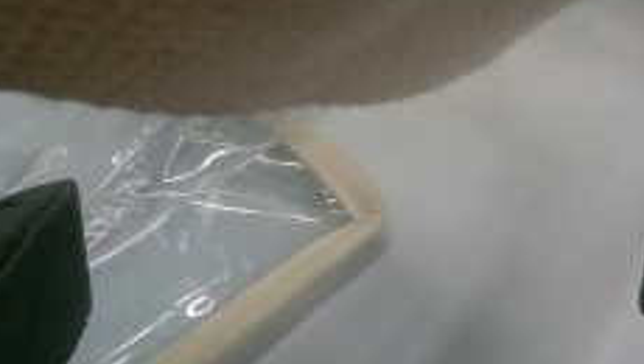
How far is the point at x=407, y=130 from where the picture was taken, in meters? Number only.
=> 0.202
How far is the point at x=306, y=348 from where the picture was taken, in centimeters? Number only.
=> 14.6
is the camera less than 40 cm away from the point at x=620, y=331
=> Yes
